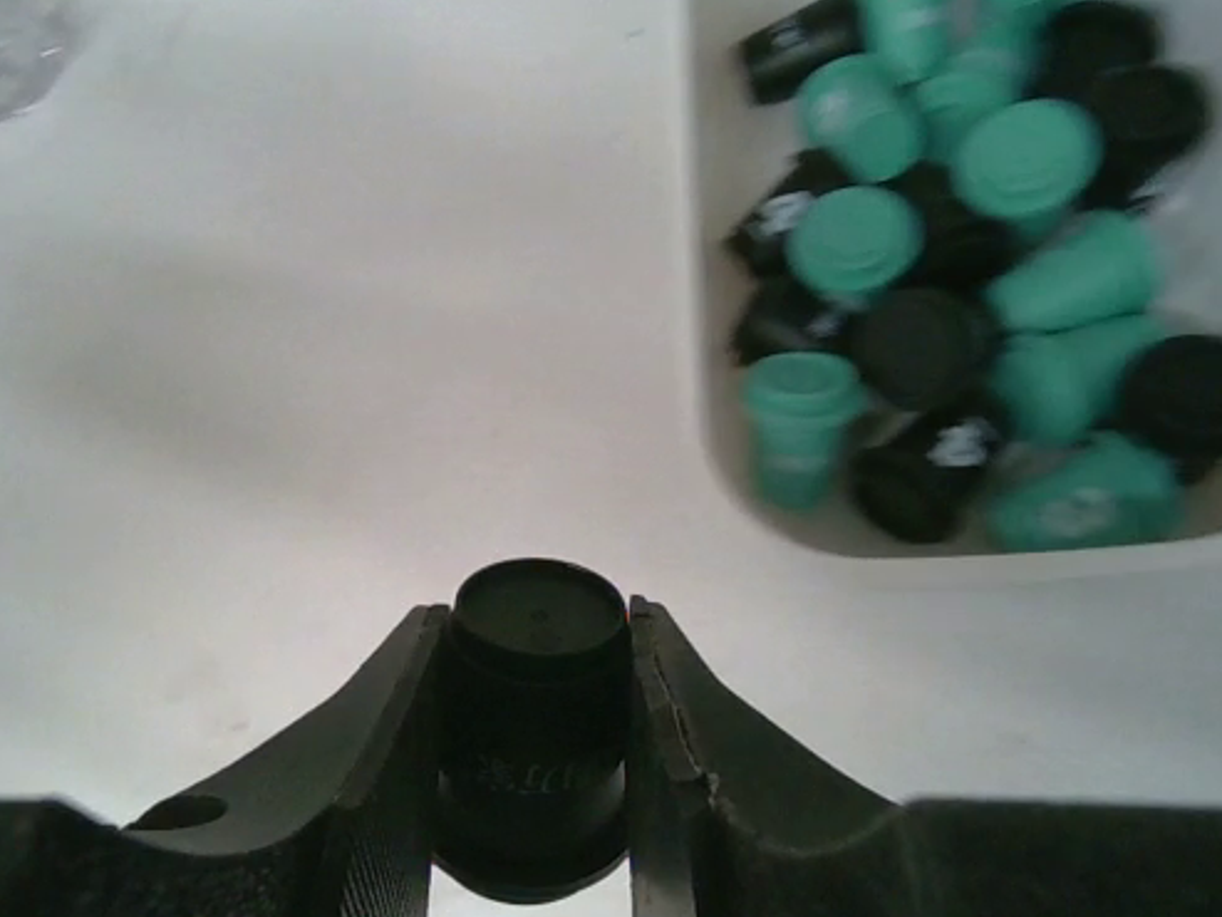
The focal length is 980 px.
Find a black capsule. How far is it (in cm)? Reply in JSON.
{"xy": [536, 707], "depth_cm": 12.4}
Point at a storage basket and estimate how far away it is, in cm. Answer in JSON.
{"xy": [977, 573], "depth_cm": 23.8}
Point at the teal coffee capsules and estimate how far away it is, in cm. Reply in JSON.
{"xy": [866, 120], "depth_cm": 30.5}
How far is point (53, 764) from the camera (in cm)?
37.0
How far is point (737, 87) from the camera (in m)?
0.356
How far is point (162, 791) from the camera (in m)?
0.352
